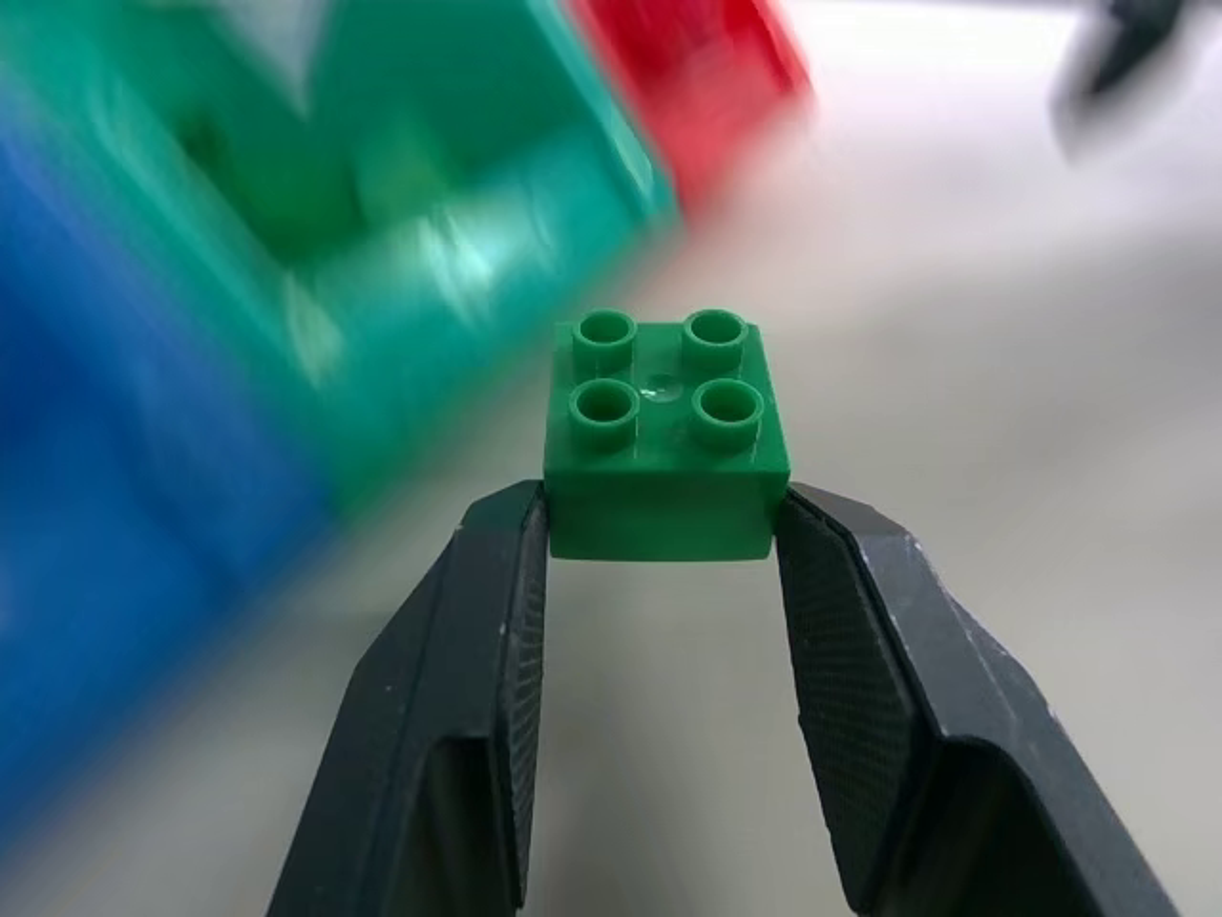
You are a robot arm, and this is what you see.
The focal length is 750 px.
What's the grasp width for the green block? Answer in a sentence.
Side to side, the width of the green block is about 32mm.
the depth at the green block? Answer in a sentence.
The green block is at a depth of 100mm.
